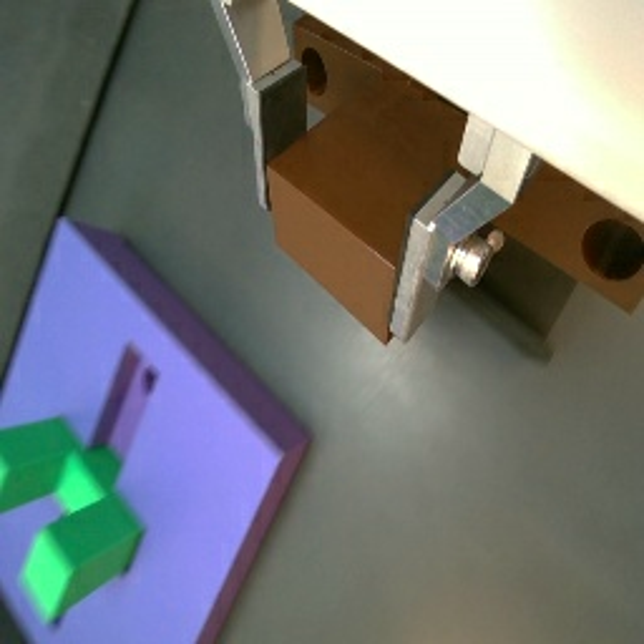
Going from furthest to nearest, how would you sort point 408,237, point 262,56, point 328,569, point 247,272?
point 247,272
point 328,569
point 262,56
point 408,237

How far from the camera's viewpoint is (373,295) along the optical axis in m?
0.138

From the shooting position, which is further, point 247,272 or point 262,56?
point 247,272

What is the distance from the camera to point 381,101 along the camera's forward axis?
176 mm

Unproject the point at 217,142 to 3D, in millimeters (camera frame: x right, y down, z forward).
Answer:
(-80, -113, 324)

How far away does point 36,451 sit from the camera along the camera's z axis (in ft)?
0.889

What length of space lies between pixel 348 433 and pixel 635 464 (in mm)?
169

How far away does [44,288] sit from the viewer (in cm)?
31.5

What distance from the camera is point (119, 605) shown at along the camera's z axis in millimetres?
283

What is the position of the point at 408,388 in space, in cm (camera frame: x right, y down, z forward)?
(6.4, 3.2, 26.7)

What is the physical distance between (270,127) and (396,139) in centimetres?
5.2

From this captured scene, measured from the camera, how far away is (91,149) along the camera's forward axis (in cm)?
37.4

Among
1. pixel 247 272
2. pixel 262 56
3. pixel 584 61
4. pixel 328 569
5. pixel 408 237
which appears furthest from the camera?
pixel 247 272

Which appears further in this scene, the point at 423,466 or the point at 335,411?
the point at 335,411

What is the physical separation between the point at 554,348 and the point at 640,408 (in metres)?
0.049

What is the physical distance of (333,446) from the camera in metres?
0.285

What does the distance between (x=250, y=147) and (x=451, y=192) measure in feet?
0.768

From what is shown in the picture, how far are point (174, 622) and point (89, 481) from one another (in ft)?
0.317

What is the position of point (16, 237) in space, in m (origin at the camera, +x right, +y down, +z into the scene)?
(-0.285, -0.062, 0.373)

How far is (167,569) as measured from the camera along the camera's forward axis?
0.268 m

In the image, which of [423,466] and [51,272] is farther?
[51,272]

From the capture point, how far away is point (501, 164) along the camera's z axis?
9.2cm

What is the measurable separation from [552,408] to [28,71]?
45.3 centimetres
